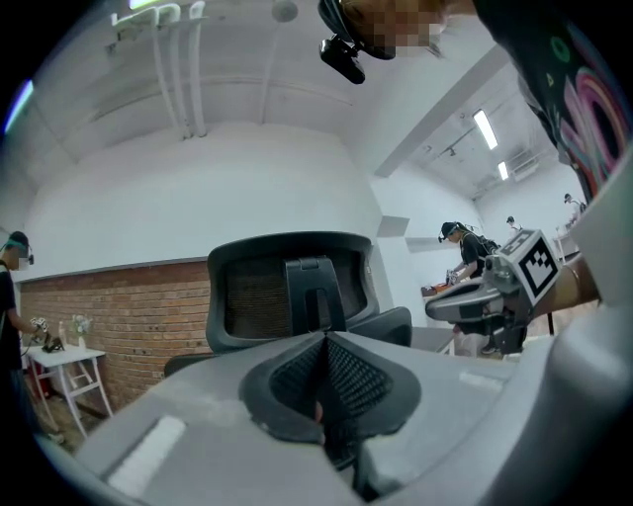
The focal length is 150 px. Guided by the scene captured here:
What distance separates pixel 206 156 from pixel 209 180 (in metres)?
0.320

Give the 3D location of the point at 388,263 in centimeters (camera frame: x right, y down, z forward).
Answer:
(64.5, 9.3, 133.2)

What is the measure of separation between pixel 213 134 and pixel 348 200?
5.322 ft

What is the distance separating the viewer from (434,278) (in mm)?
1653

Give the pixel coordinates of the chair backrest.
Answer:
[285,291]

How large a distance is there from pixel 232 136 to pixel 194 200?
0.838m

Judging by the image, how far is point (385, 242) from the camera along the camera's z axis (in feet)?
4.543

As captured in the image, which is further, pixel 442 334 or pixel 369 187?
pixel 369 187

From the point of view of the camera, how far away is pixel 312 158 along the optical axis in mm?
1429

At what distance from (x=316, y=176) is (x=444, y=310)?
1.501 metres

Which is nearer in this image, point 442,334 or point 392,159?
point 442,334

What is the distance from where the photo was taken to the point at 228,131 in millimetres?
1195

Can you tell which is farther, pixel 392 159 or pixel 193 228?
pixel 392 159

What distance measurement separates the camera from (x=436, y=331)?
0.512m

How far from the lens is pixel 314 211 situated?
1266 millimetres

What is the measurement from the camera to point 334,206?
53.32 inches

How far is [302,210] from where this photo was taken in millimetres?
1233

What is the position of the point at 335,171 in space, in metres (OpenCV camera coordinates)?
(0.172, -0.888, 1.483)
